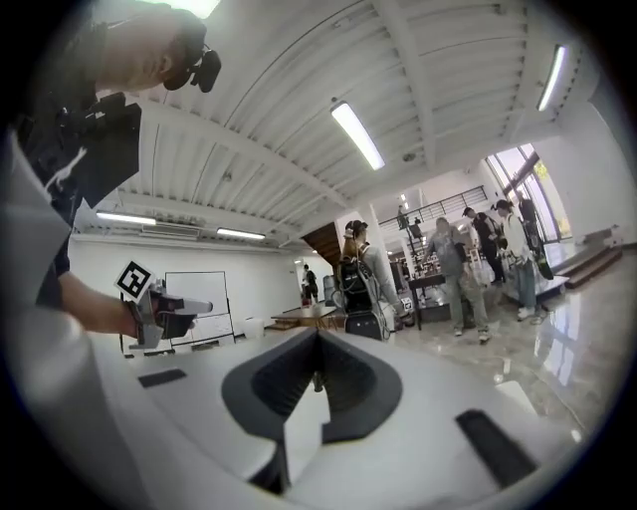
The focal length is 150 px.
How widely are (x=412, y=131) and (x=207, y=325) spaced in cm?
548.7

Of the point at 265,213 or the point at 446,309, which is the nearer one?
the point at 446,309

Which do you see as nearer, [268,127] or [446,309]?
[268,127]

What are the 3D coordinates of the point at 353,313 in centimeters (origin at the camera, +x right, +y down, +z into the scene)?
(28.5, 47.0, 112.7)

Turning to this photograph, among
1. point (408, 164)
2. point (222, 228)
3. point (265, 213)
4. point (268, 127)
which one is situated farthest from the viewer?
point (265, 213)

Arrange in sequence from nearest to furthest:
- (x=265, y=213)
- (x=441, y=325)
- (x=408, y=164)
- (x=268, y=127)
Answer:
1. (x=268, y=127)
2. (x=441, y=325)
3. (x=408, y=164)
4. (x=265, y=213)

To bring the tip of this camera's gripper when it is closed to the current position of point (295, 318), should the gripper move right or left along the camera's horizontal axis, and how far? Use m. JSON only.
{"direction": "left", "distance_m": 0.313}

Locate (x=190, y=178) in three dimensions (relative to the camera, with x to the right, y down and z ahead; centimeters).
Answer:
(-195.2, -115.4, 174.6)

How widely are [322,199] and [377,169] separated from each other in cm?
132.1

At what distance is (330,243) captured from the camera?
487.8cm

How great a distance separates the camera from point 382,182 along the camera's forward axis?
115.15 inches

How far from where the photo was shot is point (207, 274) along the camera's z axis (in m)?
2.663

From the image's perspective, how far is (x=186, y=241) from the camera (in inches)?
114.76

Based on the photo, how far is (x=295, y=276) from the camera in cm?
562.0

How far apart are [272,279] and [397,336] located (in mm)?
4100

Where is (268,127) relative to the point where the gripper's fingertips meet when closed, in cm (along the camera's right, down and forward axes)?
(-57.4, -154.1, 129.3)

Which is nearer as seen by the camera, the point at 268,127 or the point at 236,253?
the point at 268,127

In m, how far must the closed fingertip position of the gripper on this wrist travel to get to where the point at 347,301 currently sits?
1.204

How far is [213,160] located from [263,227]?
6.789ft

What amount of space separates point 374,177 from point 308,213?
185.1 cm

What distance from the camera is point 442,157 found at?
6.994ft

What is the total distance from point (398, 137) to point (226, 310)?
4416 mm

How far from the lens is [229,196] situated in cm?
247.3

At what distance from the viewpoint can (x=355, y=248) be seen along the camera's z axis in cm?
122.9

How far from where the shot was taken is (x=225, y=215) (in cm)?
278.6

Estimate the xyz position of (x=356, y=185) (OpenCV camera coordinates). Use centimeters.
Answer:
(82.2, -144.2, 295.6)

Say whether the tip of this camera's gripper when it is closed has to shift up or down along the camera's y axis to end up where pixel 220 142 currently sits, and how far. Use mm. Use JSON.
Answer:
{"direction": "up", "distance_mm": 1259}
